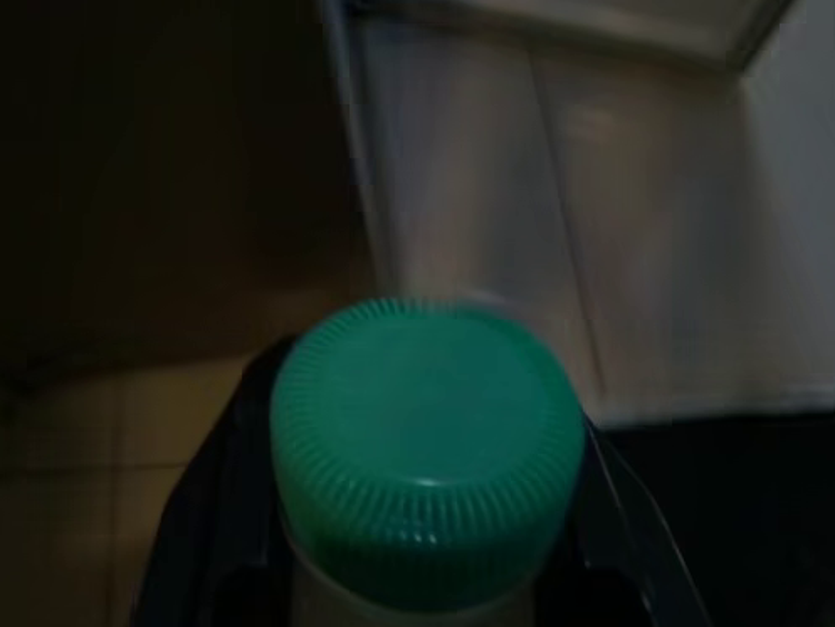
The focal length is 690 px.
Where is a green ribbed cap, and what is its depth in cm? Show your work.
Pixel: (429, 434)
Edge pixels: (272, 445), (577, 468)
Apparent size = √((577 − 272)² + (468 − 445)²) = 306 px
Actual size ≈ 3.0 cm
Depth = focal length × actual size ÷ apparent size = 690 × 3.0 ÷ 306 = 6.8 cm
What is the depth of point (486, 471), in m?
0.06
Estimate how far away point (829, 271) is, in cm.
83.8
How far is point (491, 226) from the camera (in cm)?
90.1
